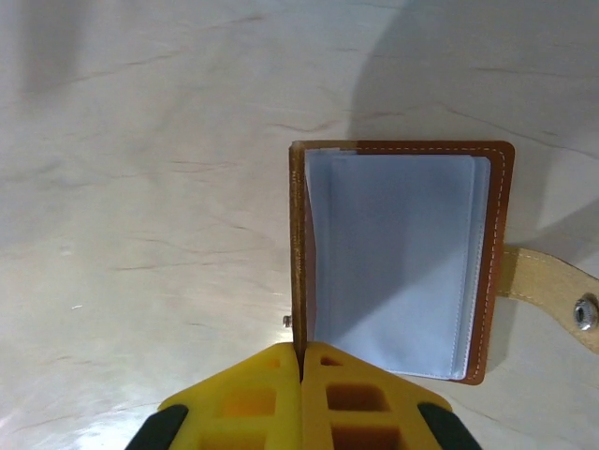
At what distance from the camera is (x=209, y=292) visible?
18.9cm

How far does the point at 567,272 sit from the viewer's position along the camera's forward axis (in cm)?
13.8

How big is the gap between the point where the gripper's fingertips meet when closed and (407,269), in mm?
78

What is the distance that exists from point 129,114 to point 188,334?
0.382 ft

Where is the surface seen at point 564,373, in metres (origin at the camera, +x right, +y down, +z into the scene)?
(0.113, 0.062, 0.153)

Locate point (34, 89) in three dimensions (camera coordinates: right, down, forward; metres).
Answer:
(-0.136, -0.071, 0.190)

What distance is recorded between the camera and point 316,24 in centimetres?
14.9

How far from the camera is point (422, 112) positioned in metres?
0.146

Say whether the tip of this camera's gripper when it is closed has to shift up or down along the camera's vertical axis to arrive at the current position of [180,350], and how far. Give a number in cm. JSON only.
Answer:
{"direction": "down", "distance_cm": 3.3}

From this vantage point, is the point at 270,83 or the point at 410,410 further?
the point at 270,83

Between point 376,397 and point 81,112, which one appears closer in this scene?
point 376,397

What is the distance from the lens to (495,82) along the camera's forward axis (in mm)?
138

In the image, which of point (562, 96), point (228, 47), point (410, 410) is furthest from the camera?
point (228, 47)

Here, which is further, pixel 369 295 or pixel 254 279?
pixel 254 279

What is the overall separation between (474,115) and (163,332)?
0.605ft

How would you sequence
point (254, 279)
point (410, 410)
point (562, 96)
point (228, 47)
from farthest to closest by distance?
1. point (254, 279)
2. point (228, 47)
3. point (562, 96)
4. point (410, 410)

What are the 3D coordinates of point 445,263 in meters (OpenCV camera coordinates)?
(0.061, 0.015, 0.150)

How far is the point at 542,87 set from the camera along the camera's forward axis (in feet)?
0.441

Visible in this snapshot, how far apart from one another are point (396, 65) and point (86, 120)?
0.501 feet

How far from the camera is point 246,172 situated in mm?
170

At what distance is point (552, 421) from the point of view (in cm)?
15.8

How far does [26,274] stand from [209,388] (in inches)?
8.21

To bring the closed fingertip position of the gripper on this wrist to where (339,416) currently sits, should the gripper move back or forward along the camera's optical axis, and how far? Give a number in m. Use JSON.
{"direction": "back", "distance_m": 0.033}

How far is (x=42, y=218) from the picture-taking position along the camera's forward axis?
20.7 cm

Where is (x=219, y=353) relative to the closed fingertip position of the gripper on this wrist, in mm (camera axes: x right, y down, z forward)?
(-42, 33, 102)

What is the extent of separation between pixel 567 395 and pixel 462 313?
57 mm

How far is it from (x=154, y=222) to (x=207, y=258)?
0.033 m
